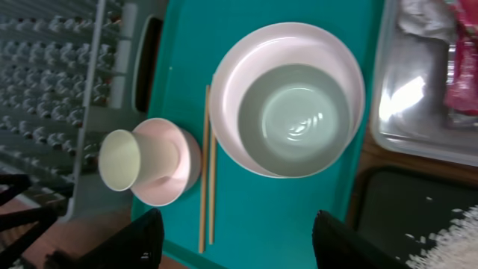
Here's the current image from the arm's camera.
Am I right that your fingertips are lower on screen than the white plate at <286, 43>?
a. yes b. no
a. yes
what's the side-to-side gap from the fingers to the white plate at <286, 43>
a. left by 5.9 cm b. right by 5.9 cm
b. right by 5.9 cm
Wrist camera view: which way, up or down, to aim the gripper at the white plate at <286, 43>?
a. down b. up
b. up
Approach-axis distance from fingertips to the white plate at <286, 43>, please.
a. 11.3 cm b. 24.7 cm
b. 24.7 cm
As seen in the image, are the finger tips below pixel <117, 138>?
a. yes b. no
a. yes
